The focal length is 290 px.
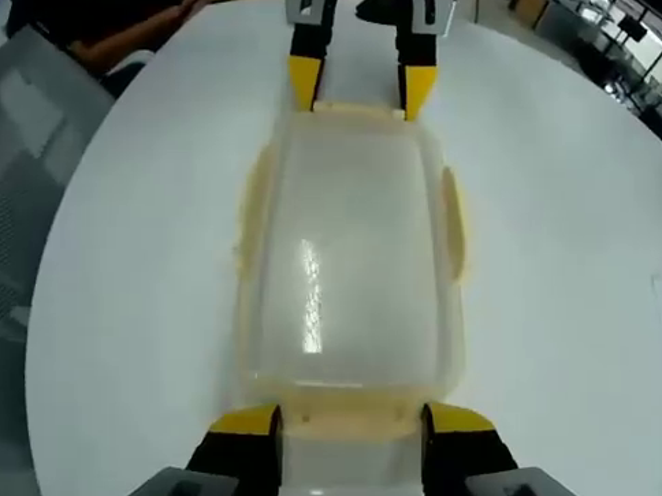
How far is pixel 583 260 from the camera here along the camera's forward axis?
6.39 inches

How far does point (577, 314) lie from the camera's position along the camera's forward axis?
0.472 ft

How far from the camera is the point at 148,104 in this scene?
20.3cm

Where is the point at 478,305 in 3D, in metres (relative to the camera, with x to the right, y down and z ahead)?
(0.081, 0.031, 0.144)

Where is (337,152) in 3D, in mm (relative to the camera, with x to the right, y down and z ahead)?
(3, -62, 179)

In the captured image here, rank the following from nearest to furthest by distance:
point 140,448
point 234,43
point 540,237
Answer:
point 140,448, point 540,237, point 234,43

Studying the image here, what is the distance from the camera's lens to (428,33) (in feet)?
0.443

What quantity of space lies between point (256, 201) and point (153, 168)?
88 millimetres

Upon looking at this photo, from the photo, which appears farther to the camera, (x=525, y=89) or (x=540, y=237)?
(x=525, y=89)

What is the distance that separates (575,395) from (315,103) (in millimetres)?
268

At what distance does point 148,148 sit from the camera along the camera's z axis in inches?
7.06

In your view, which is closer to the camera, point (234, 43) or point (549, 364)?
point (549, 364)

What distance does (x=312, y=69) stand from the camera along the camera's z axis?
15.7 cm

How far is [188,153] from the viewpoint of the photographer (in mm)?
177

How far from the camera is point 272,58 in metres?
0.231

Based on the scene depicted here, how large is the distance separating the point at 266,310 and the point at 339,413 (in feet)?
0.196

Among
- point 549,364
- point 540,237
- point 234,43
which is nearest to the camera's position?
point 549,364

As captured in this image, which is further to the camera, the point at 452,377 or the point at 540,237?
the point at 540,237

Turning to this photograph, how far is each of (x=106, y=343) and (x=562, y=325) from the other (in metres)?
0.283

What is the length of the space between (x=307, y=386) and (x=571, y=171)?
0.291 metres

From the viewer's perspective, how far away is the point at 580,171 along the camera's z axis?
20.5cm

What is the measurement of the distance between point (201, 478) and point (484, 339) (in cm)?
14.6

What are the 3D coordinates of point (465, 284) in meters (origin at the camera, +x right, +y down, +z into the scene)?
(0.075, 0.020, 0.148)
